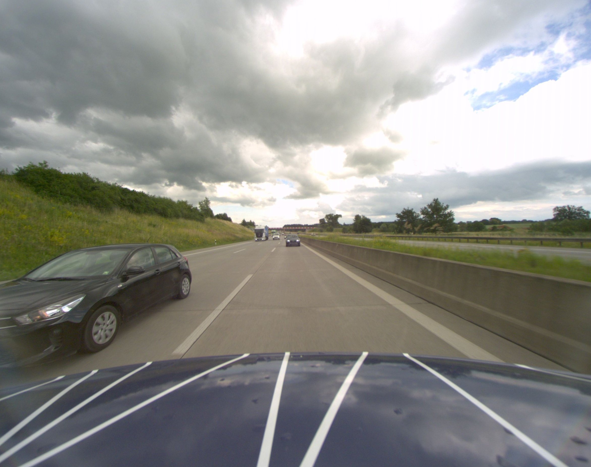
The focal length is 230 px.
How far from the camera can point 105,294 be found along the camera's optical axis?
337 cm

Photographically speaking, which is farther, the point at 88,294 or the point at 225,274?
the point at 225,274

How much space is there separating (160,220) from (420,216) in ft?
210

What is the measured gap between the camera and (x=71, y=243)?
1834 cm

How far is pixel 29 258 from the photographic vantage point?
13982mm

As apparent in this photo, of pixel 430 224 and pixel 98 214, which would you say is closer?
pixel 98 214

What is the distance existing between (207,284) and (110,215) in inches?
1255

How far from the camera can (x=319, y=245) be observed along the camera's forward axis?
2294cm

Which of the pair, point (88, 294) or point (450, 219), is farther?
point (450, 219)

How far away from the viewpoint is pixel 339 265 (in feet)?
38.9

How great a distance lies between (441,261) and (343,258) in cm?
710

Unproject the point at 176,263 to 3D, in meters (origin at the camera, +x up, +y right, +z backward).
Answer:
(-0.74, -2.93, -5.54)

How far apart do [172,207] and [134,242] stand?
32.7 m

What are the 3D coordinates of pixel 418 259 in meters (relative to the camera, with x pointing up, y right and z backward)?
(-0.66, 3.15, -6.03)

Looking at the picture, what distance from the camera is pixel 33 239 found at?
16.1m

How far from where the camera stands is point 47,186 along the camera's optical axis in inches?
1004

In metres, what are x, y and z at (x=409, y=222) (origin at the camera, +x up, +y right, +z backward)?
(3.04, 32.22, -66.69)

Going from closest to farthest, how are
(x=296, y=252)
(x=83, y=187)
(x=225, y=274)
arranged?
(x=225, y=274) → (x=296, y=252) → (x=83, y=187)

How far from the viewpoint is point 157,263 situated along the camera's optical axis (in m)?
4.80

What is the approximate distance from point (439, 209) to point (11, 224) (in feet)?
215

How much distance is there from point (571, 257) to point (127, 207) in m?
49.9

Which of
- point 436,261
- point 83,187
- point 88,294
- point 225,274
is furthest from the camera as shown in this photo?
point 83,187

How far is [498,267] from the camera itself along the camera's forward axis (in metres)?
5.11
